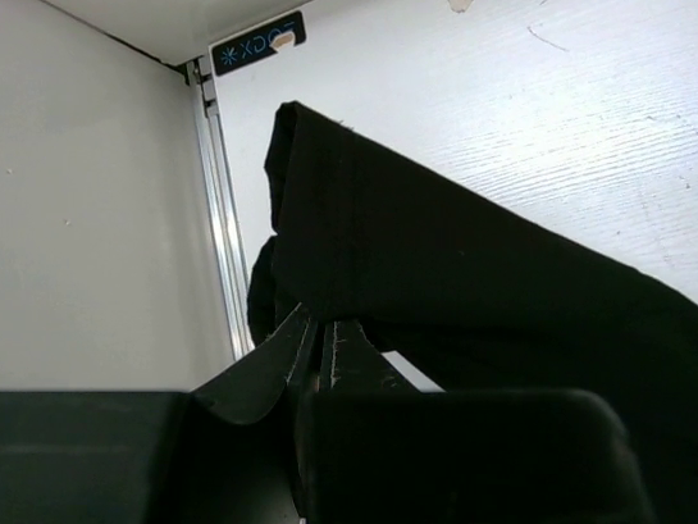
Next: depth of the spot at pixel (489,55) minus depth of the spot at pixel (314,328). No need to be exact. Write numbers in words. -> thirty-one centimetres
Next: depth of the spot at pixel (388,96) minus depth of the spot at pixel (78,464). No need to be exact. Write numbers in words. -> forty-three centimetres
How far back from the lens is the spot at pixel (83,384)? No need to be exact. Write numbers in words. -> thirty-nine centimetres
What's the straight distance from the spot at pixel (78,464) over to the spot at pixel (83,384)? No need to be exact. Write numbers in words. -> forty-two centimetres
